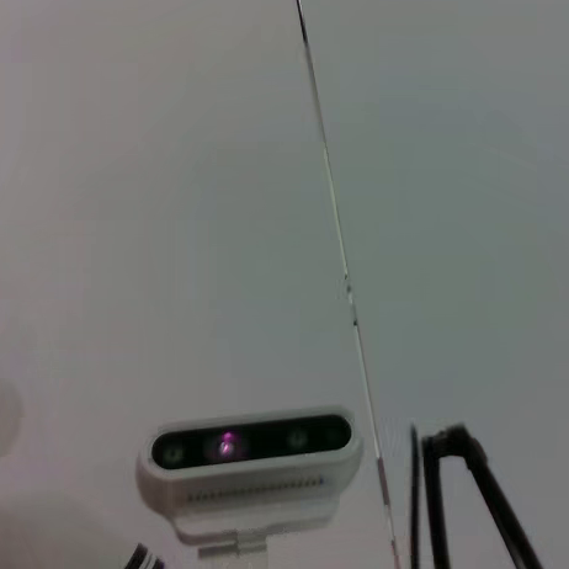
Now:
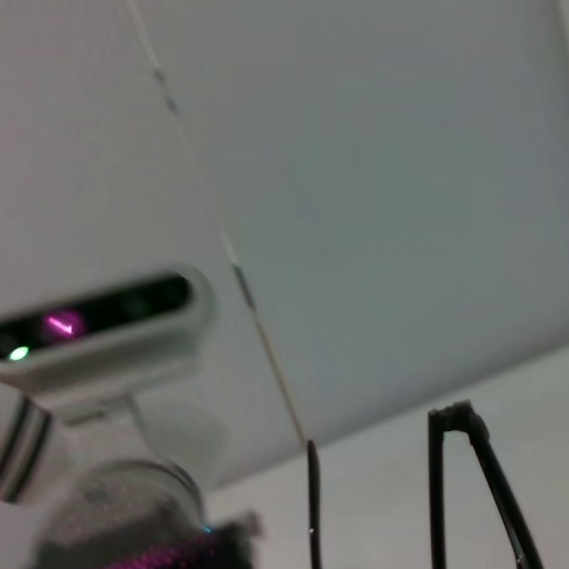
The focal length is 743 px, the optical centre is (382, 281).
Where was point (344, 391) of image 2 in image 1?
out of view
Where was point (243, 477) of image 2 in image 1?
out of view
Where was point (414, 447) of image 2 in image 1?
out of view
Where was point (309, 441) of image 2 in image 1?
out of view
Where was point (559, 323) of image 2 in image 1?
out of view
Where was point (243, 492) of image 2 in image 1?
out of view
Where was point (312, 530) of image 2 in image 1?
out of view
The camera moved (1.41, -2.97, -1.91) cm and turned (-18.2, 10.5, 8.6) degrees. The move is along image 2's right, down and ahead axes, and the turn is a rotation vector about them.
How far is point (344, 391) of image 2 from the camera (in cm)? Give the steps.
Match in image 1: out of view, so can't triangulate
Estimated depth ≈ 76.7 cm
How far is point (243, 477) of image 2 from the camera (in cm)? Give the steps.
Match in image 1: out of view, so can't triangulate
Estimated depth ≈ 76.6 cm
